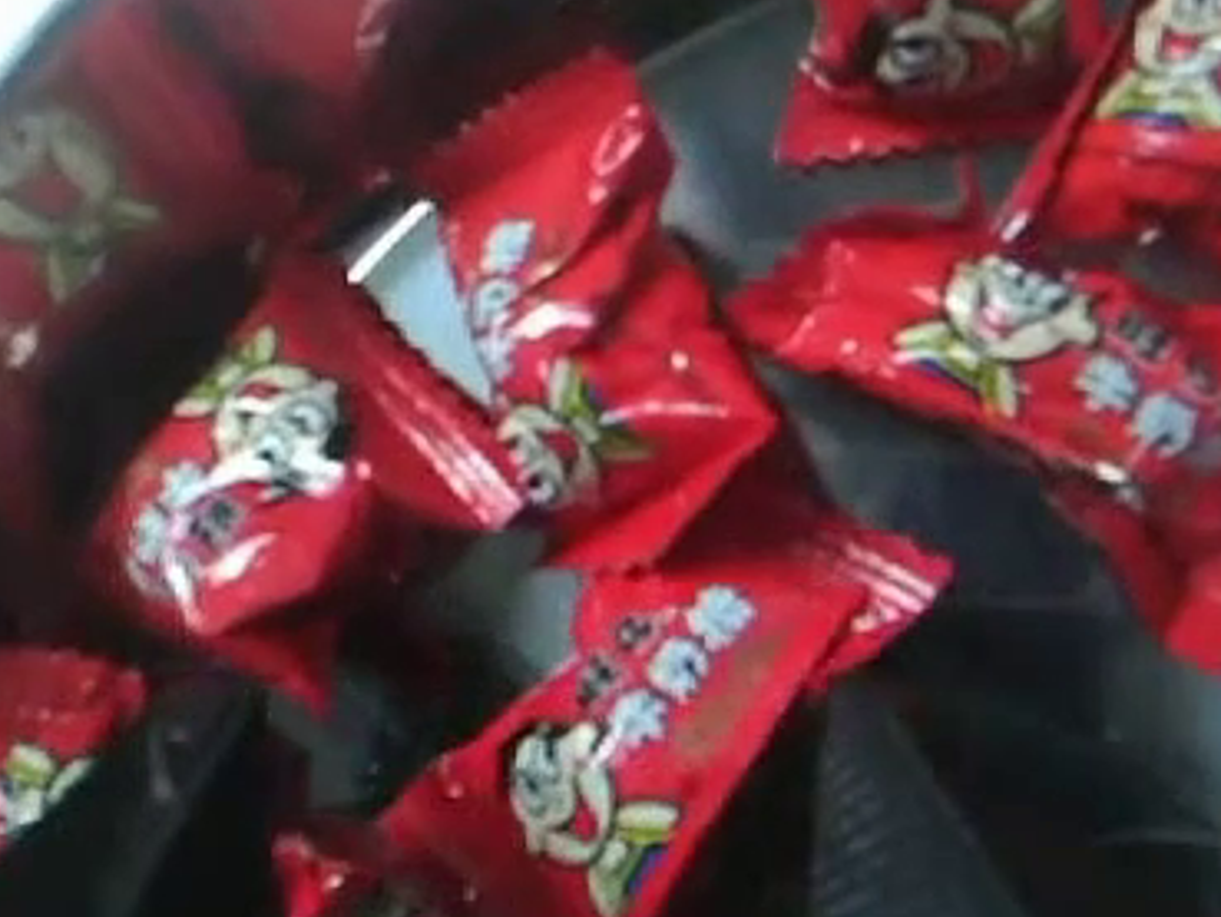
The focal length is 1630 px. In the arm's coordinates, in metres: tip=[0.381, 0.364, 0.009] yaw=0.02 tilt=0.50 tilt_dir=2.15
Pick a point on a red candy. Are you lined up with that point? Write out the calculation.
Red candy: pixel (1192, 425)
Spot straight below the gripper: (570, 772)
Gap right in the image ≈ 0.045 m
Gap up in the image ≈ 0.027 m
Image right, in the arm's axes = (cos(yaw), sin(yaw)) = (cos(0.02), sin(0.02)) = (1.000, 0.020)
Image up, in the arm's axes = (-sin(yaw), cos(yaw)) = (-0.020, 1.000)
Move = gap right × image right + gap up × image up = 0.045 × (1.000, 0.020) + 0.027 × (-0.020, 1.000) = (0.044, 0.028) m
New position = tip + move = (0.381, 0.364) + (0.044, 0.028) = (0.425, 0.392) m
Distance to move = √(0.044² + 0.028²) = 0.052 m
Lined up (within 0.02 m)? 0.052 ≥ 0.02, so no
